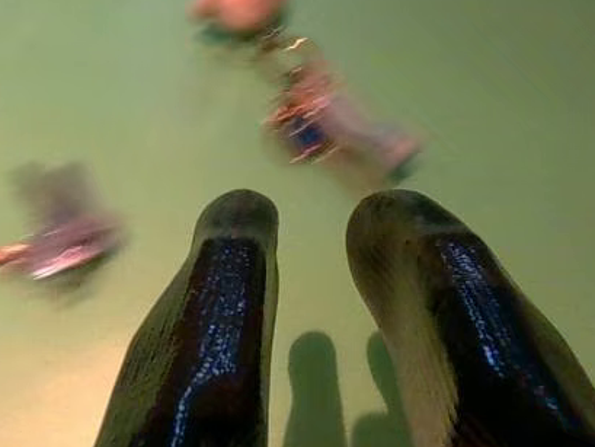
(1) closest to cam between point [38, 332] and point [197, 146]?
1. point [38, 332]
2. point [197, 146]
Solution: 1. point [38, 332]
